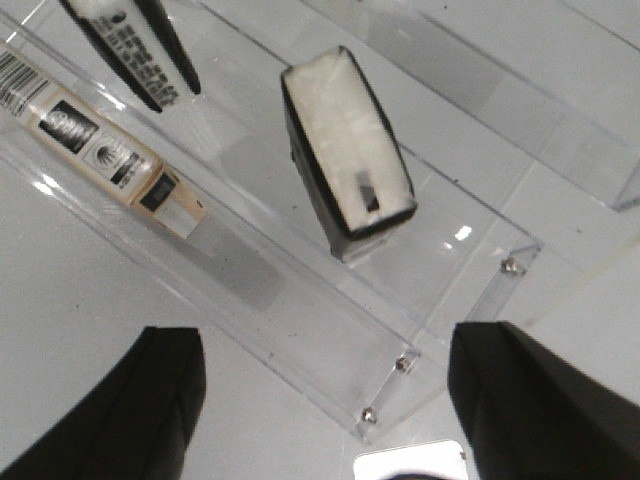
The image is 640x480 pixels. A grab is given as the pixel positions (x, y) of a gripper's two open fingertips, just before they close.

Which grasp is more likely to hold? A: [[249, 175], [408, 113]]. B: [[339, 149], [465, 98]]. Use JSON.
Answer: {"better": "A", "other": "finger_hits_object"}

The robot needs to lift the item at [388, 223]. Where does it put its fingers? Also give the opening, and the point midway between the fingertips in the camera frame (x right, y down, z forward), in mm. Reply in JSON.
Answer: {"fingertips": [[274, 194], [406, 145]], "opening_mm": 50, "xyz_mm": [8, -20, 172]}

